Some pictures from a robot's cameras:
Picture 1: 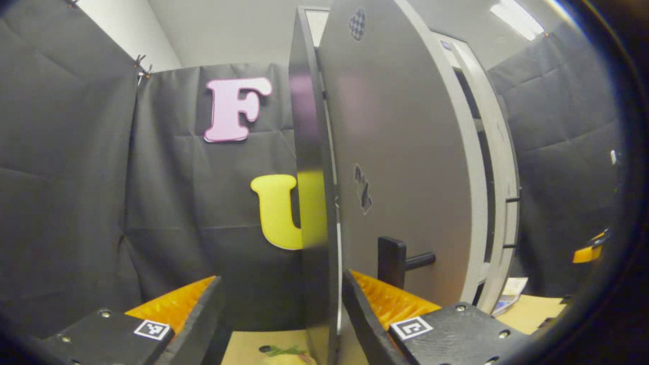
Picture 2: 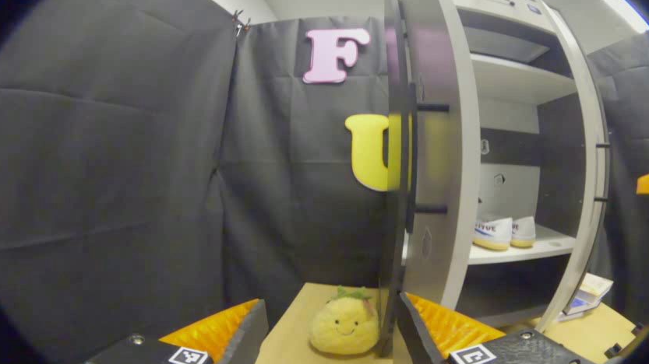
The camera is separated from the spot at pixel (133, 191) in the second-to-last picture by 71.1 centimetres.
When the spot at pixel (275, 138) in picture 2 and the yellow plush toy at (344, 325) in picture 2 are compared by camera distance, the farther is the spot at pixel (275, 138) in picture 2.
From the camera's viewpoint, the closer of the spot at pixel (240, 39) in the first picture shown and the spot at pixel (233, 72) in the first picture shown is the spot at pixel (233, 72) in the first picture shown.
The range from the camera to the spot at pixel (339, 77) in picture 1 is 34.3 centimetres.
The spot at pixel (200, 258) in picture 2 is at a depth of 90.4 centimetres.
